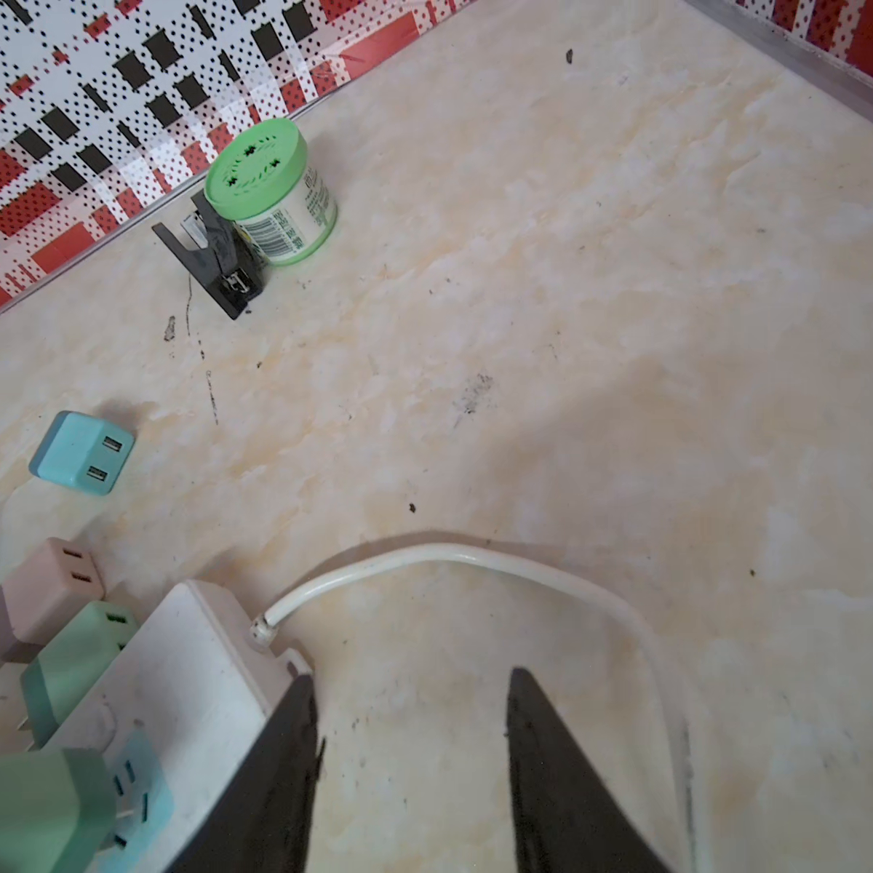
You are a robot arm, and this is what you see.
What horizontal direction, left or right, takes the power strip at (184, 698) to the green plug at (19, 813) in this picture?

left

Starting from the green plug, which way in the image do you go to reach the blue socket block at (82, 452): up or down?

up

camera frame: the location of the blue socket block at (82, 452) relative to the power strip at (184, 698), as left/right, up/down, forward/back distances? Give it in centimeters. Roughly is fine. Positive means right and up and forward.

[-10, 8, 10]

